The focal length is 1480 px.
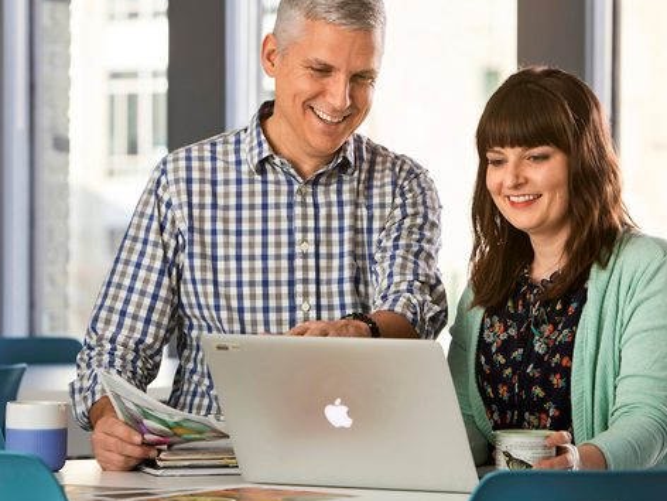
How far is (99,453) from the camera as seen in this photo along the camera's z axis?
2.49 meters

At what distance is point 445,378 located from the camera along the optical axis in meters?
2.03

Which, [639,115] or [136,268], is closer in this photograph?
[136,268]

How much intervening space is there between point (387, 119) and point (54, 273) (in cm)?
185

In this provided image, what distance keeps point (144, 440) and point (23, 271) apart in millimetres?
4250

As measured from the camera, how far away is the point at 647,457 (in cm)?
230

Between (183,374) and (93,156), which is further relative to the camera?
(93,156)

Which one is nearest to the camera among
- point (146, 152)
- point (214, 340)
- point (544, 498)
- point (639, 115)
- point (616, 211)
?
point (544, 498)

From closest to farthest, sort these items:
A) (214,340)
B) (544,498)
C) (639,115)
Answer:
(544,498) → (214,340) → (639,115)

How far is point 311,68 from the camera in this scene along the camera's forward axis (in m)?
2.70

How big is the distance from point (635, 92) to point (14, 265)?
2988 millimetres

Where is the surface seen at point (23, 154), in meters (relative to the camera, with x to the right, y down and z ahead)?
(-1.37, -0.42, 6.52)

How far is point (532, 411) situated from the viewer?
102 inches

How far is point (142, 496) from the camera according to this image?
2143mm

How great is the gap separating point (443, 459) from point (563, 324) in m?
0.53

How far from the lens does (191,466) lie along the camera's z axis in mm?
2448

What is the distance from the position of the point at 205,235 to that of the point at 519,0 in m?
2.47

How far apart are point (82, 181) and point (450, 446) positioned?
4402 millimetres

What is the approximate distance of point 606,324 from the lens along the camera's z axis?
2472 mm

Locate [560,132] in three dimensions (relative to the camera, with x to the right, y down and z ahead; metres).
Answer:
(0.40, -0.21, 2.58)

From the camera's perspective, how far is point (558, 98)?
260cm

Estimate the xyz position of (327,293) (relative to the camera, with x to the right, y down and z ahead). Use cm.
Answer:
(-1, 8, 283)

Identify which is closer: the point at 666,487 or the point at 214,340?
the point at 666,487
